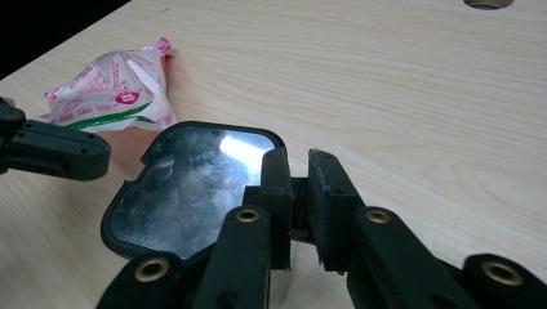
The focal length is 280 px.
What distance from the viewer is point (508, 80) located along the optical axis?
0.25 meters

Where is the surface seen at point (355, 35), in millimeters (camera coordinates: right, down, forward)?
(97, -140, 330)

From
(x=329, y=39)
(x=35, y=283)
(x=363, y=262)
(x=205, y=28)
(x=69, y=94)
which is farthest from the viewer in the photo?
(x=205, y=28)

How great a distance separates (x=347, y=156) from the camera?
22.7 cm

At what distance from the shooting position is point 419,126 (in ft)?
0.77

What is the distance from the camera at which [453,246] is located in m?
0.17

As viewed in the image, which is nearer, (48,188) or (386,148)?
(386,148)

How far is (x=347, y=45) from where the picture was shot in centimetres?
32.0

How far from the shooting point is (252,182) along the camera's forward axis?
0.341ft

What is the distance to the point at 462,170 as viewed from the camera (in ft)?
0.67

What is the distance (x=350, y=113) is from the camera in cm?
25.6

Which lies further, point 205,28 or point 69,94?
point 205,28

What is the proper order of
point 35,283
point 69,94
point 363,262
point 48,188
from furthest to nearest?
point 69,94, point 48,188, point 35,283, point 363,262

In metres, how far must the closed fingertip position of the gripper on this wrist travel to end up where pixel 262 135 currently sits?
0.03

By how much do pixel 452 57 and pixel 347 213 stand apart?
11.16 inches

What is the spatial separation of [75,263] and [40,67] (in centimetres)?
35.7

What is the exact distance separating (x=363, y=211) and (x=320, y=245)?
0.02m

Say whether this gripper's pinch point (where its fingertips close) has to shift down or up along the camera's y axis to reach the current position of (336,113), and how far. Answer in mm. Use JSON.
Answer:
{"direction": "up", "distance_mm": 44}

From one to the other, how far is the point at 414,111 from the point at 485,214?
0.10 metres

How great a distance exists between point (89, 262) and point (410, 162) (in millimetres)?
254

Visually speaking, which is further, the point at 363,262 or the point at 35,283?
the point at 35,283

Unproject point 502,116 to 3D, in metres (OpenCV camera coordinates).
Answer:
(0.187, -0.031, 0.226)

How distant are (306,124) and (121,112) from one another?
0.494ft

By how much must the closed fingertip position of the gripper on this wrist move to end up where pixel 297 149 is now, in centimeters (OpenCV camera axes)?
(1.2, -1.0, 12.8)

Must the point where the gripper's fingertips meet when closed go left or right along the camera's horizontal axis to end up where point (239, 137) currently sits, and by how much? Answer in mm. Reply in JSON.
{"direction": "left", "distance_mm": 25}

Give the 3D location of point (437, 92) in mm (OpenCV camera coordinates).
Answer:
(150, -57, 254)

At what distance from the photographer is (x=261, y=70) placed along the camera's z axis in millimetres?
318
